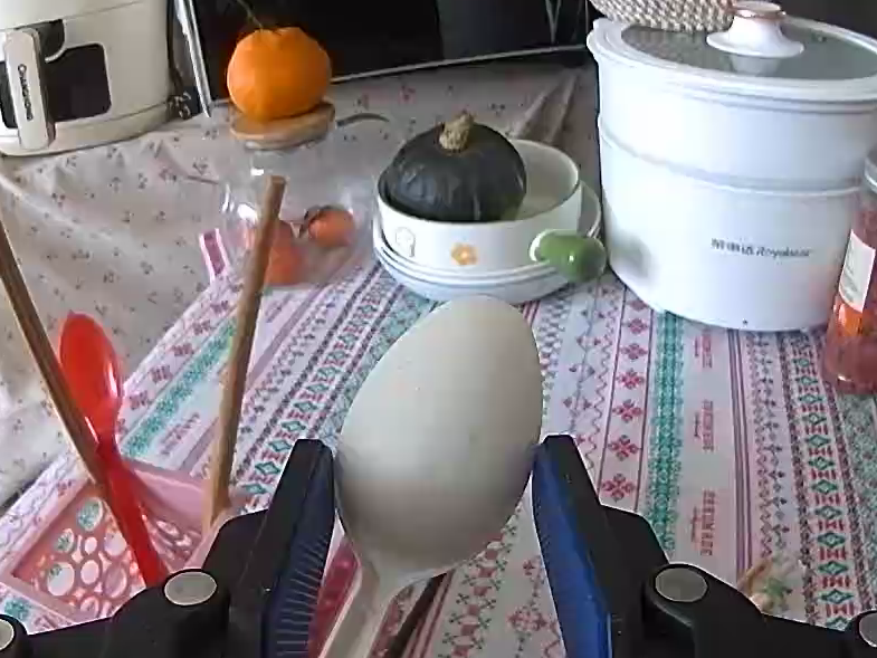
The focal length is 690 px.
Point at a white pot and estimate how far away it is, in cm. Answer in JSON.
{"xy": [734, 139], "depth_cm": 35.2}
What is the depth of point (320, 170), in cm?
52.0
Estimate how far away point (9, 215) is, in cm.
62.4
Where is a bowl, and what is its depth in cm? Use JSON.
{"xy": [455, 249], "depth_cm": 44.9}
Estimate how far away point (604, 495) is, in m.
0.34
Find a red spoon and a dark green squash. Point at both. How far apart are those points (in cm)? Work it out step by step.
Red spoon: pixel (88, 355), depth ~ 24.8 cm
Dark green squash: pixel (461, 169), depth ~ 46.3 cm
Offset across the image ~ 18.8 cm
Depth offset = 46.3 - 24.8 = 21.5 cm
Distance = sqrt(offset across the image**2 + depth offset**2) = sqrt(18.8**2 + 21.5**2) = 28.6 cm
